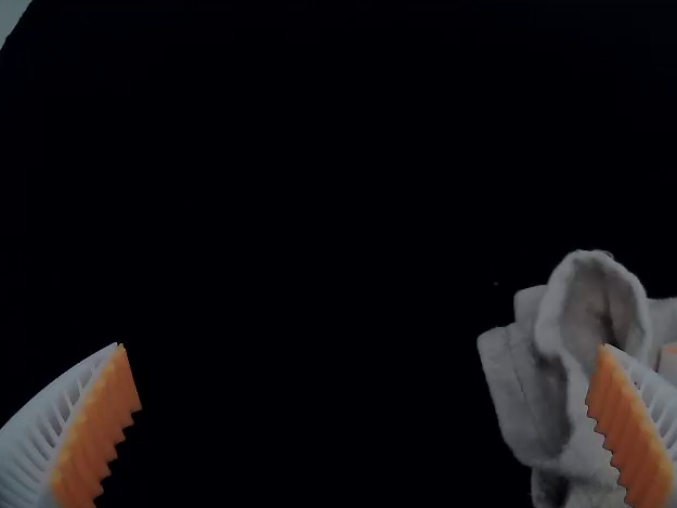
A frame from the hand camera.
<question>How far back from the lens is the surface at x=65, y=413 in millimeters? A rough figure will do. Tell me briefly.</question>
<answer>It's roughly 97 millimetres from the lens.</answer>
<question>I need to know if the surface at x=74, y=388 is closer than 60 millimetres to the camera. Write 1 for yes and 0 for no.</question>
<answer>0</answer>
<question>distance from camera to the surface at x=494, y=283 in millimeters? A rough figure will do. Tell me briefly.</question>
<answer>The camera is 282 millimetres from the surface at x=494, y=283.</answer>
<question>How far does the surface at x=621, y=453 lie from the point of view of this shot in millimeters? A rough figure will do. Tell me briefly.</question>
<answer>Around 101 millimetres.</answer>
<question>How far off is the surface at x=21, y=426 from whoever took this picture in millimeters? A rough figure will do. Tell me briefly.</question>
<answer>87 millimetres or so.</answer>
